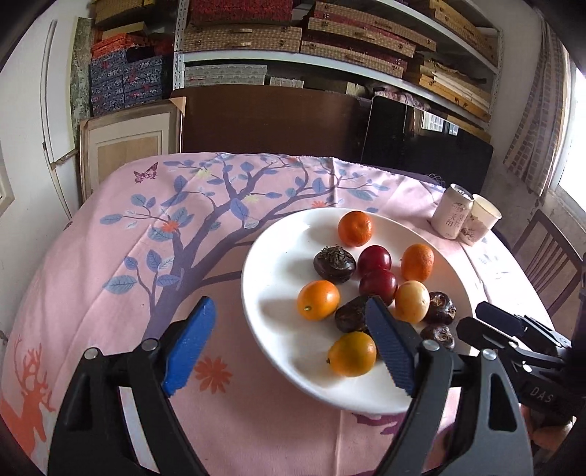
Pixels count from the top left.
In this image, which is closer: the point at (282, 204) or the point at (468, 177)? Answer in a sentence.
Weighing the point at (282, 204) against the point at (468, 177) for camera distance, the nearer is the point at (282, 204).

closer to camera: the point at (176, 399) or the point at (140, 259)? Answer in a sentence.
Of the point at (176, 399) and the point at (140, 259), the lower depth value goes to the point at (176, 399).

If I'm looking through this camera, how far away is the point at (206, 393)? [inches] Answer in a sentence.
The point at (206, 393) has a depth from the camera of 5.5 in.

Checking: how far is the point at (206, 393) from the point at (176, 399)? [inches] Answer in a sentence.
Between the point at (206, 393) and the point at (176, 399), the distance is 1.0 in.

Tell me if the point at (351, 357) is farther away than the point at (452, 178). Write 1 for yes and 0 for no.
0

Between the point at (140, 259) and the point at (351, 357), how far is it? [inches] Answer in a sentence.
The distance of the point at (351, 357) from the point at (140, 259) is about 9.7 in.

